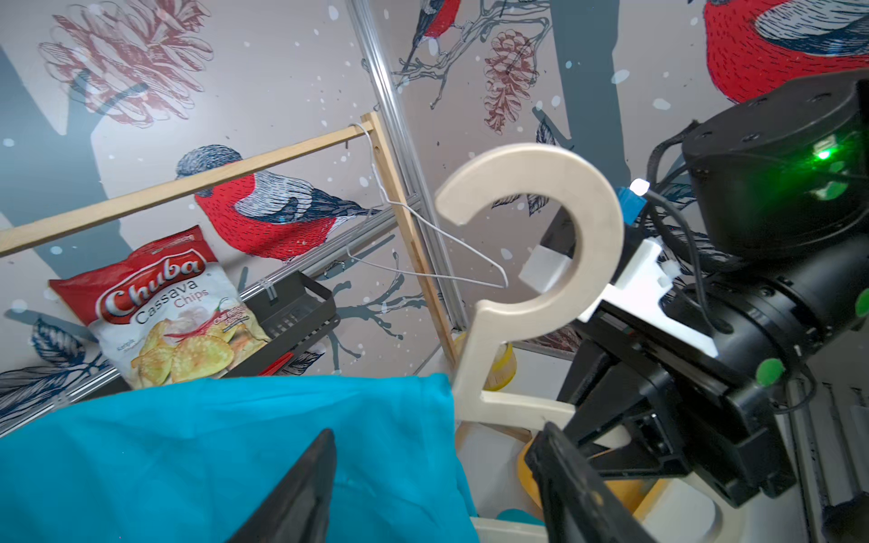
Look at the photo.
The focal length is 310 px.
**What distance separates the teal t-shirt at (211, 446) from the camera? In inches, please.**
5.5 in

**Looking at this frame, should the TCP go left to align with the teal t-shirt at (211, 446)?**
yes

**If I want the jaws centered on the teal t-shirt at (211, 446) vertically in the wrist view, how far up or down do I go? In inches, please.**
1.7 in down

